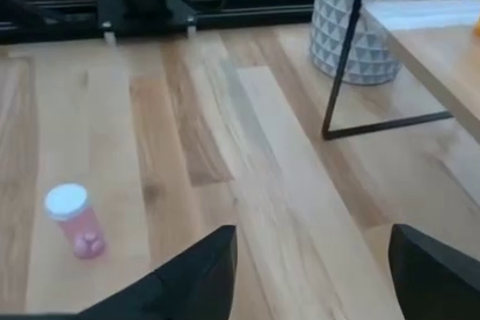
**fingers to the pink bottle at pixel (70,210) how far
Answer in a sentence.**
From the end effector fingertips to the pink bottle at pixel (70,210) it is 8.1 inches.

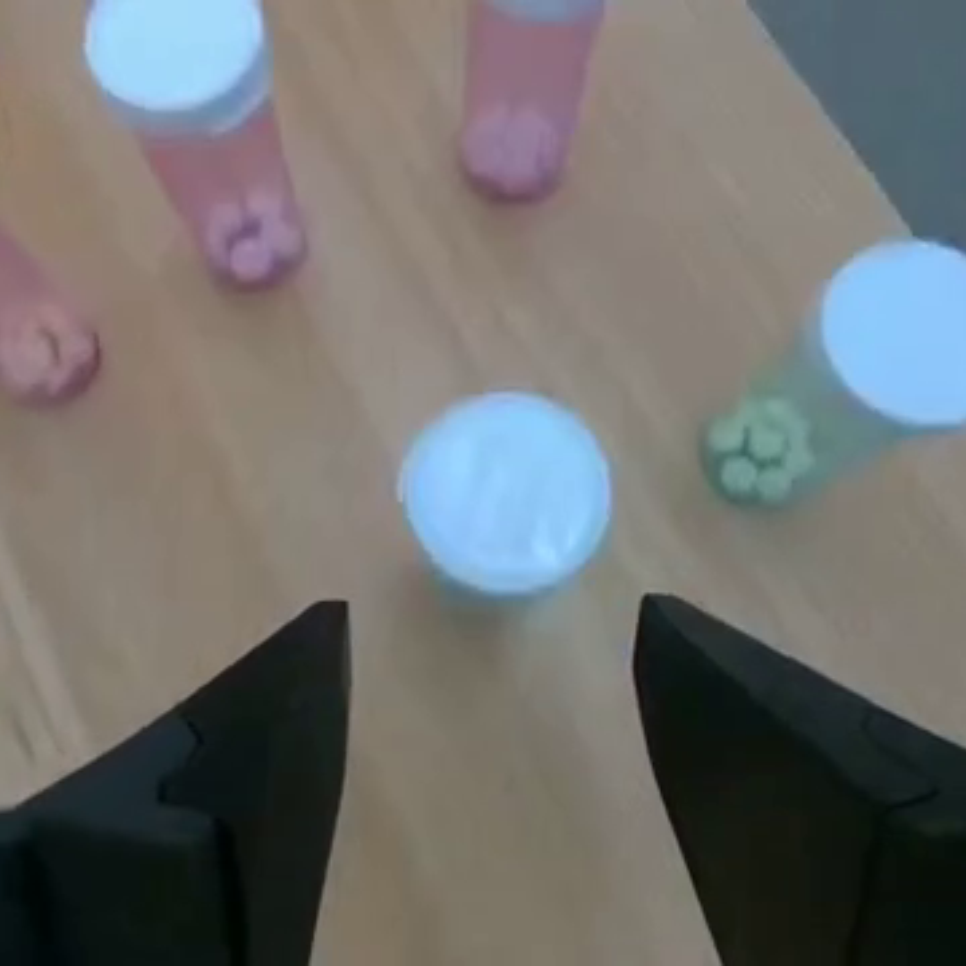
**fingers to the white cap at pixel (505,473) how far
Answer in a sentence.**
From the end effector fingertips to the white cap at pixel (505,473) it is 0.8 inches.

